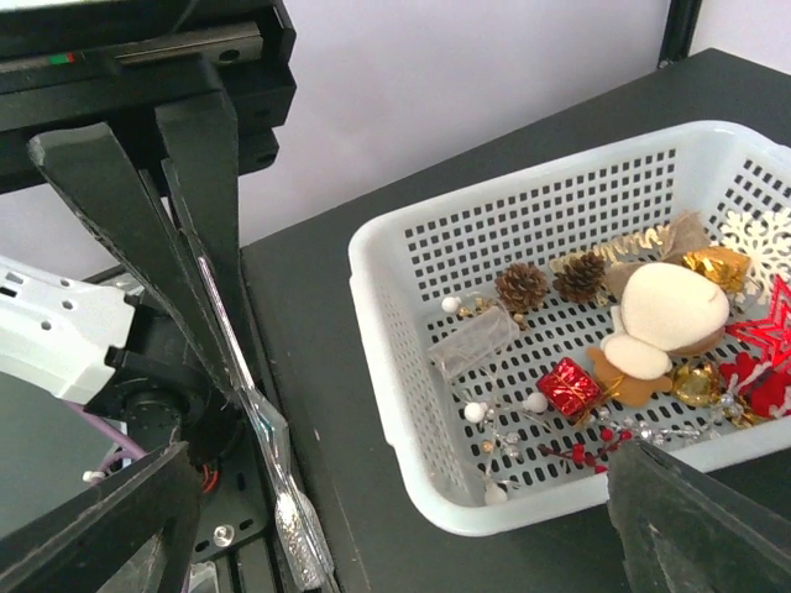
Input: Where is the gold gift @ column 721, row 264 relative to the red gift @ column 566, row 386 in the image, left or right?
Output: Right
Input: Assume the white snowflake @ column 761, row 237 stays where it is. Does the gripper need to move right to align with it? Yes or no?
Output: Yes
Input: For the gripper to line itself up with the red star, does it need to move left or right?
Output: Right
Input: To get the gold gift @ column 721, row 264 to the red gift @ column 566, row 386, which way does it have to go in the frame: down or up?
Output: Down
